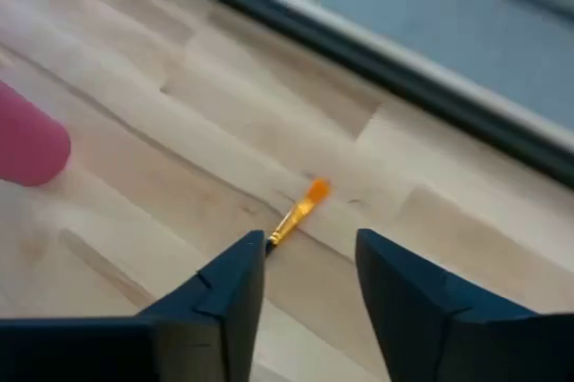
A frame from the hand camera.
1. Is the target, the paintbrush, left or right of where the fingers are? Tell me briefly.
right
2. In the wrist camera image, what side-to-side and up-down translation aligns the tool tip with the pink cup? No need to be exact. Tell me briefly.
19 cm to the left and 1 cm up.
3. What distance along the pointing axis separates the jaws from the paintbrush? No need to be exact. Tell me briefly.
Estimated 14 cm.
4. remaining TCP advance to the pink cup? No need to be exact. Tell me briefly.
It's 13 cm.
